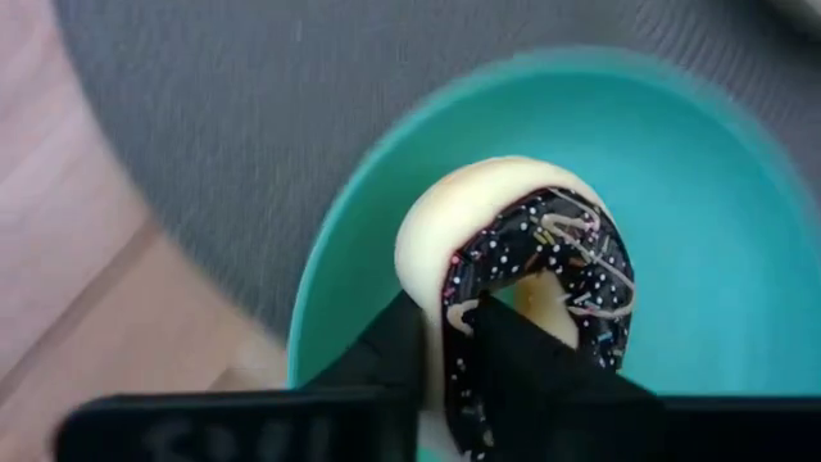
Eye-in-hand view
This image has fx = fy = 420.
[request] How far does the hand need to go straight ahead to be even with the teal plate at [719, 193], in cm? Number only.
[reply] 5.6
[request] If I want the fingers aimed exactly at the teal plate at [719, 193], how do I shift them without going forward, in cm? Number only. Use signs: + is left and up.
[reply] [-10.5, 1.8]
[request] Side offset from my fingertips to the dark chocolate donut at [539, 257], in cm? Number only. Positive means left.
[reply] -2.0
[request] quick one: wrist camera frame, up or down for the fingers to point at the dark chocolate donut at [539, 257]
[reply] up
